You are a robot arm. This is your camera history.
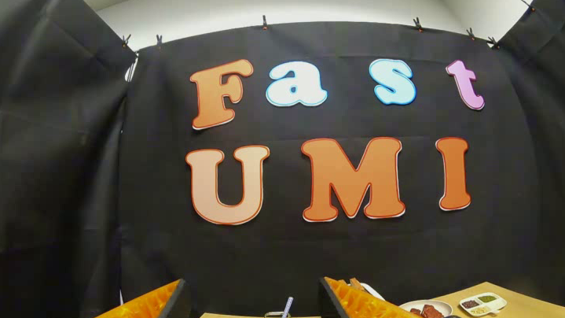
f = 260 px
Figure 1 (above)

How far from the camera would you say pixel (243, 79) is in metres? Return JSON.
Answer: {"answer_m": 0.984}
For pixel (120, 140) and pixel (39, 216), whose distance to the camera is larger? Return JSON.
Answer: {"answer": "pixel (120, 140)"}
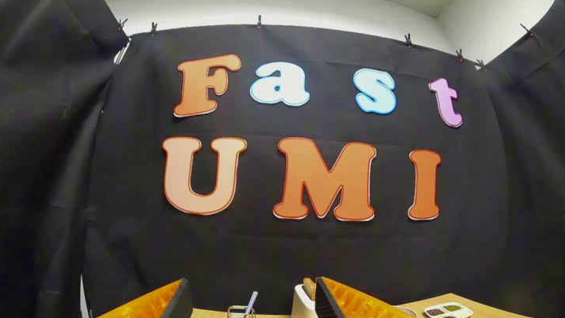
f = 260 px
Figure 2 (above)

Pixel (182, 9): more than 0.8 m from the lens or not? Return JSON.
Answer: {"answer": true}
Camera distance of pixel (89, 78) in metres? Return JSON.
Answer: {"answer_m": 0.757}
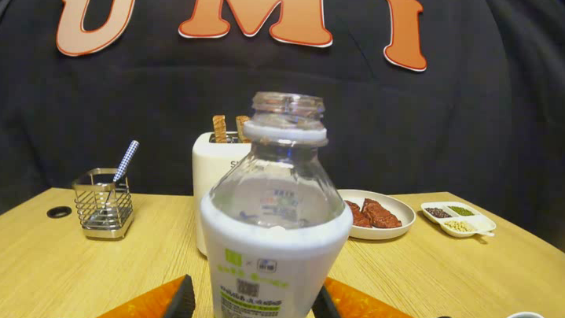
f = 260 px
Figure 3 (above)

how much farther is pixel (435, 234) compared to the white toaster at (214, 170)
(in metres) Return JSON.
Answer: {"answer_m": 0.112}
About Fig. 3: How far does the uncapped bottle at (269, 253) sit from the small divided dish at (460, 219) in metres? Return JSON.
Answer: {"answer_m": 0.545}
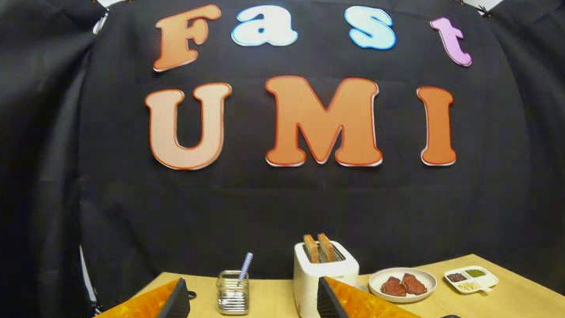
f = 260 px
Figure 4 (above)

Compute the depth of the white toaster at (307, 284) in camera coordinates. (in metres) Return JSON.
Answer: {"answer_m": 0.457}
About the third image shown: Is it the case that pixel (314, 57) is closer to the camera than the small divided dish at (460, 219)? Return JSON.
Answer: {"answer": false}
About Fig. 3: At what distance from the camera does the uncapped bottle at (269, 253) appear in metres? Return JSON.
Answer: {"answer_m": 0.074}
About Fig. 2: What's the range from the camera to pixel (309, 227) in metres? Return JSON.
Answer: {"answer_m": 0.797}
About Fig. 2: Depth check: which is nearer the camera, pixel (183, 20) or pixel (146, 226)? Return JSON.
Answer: {"answer": "pixel (146, 226)"}
